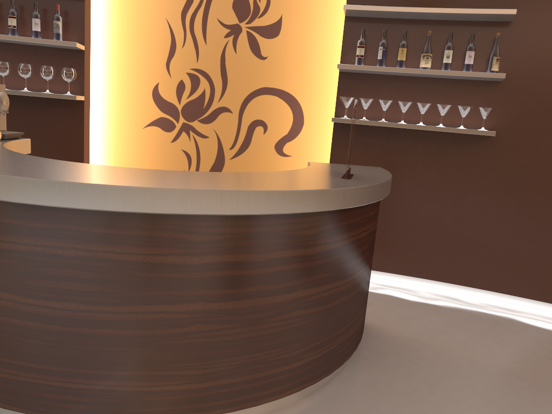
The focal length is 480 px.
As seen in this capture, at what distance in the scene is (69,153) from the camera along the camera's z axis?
427 centimetres

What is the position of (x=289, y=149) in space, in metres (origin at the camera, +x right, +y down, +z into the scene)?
(0.14, -0.60, 4.95)

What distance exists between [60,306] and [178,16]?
368 cm

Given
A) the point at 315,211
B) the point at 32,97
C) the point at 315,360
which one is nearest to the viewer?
the point at 315,211

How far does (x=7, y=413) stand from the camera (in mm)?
2068

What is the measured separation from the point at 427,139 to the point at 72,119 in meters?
3.07

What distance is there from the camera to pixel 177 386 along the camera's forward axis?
2.01m

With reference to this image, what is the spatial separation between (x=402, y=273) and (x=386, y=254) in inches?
8.6

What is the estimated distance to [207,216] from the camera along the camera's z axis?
1.89 metres

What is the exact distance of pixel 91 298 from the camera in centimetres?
188

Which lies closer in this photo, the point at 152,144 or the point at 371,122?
the point at 371,122

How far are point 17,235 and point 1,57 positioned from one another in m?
2.87

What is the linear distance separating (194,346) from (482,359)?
1965 millimetres

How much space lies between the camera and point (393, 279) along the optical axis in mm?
4349

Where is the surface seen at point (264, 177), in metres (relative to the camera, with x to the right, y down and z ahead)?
(-0.05, -0.14, 2.29)

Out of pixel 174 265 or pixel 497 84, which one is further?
pixel 497 84

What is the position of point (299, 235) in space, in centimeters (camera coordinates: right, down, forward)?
(10, 13, 212)

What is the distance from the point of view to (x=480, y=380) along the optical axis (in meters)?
2.75

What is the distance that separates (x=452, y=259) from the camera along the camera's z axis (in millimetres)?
4069

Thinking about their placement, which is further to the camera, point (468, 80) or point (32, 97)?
point (32, 97)

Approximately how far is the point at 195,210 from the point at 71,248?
0.50m

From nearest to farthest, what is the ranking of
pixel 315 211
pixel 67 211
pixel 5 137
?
pixel 67 211 < pixel 315 211 < pixel 5 137

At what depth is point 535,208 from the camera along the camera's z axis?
12.4ft
